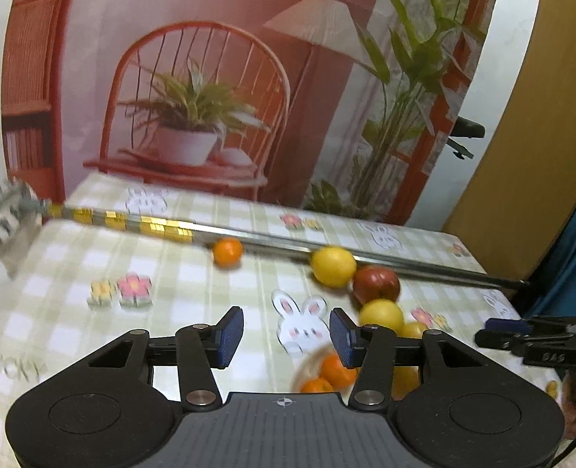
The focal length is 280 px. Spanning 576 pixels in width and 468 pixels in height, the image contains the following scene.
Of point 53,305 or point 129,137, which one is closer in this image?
point 53,305

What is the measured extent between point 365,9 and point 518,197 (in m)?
0.596

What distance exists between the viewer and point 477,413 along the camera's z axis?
4.3 cm

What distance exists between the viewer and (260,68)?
0.528 m

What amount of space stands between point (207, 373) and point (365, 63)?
68.8cm

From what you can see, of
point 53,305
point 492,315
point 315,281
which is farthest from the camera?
point 492,315

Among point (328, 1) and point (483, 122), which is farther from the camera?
point (483, 122)

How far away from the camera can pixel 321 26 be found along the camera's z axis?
19.29 inches

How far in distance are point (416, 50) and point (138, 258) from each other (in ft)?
2.444

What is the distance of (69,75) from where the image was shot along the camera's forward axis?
400 millimetres

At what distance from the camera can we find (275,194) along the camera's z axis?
73.9 cm

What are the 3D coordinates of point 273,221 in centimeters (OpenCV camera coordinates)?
(-2.4, -2.1, 49.2)

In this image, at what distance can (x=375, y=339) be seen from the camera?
0.094m

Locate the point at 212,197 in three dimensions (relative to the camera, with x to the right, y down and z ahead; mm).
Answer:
(-136, -65, 498)

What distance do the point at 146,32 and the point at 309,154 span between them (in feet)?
1.577

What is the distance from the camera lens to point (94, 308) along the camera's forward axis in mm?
249

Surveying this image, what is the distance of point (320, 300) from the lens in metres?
0.368

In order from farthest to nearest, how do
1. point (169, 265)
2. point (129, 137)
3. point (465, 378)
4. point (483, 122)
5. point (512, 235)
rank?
point (483, 122) → point (512, 235) → point (129, 137) → point (169, 265) → point (465, 378)

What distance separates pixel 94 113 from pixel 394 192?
821 mm

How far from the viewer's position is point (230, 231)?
0.387 meters

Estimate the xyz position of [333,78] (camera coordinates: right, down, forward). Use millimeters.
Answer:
(104, -354, 573)

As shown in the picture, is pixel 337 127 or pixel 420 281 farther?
pixel 337 127

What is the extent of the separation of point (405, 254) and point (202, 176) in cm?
48.5
